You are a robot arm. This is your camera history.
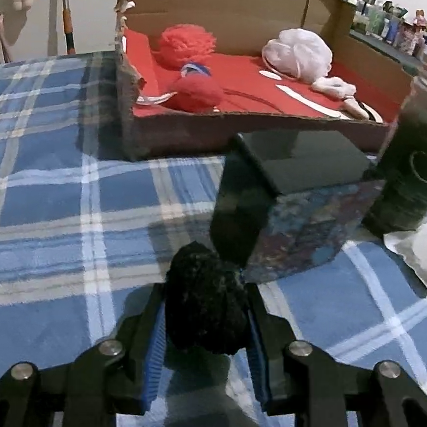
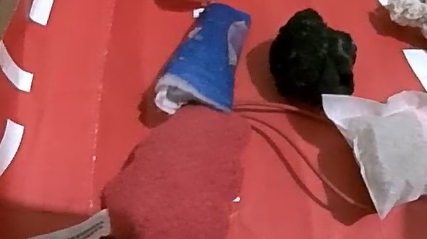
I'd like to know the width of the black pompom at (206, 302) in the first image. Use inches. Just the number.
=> 1.2
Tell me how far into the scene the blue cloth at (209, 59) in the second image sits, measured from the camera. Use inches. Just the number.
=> 6.3
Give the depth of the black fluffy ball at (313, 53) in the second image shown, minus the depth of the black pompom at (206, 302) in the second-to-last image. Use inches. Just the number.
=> 2.5
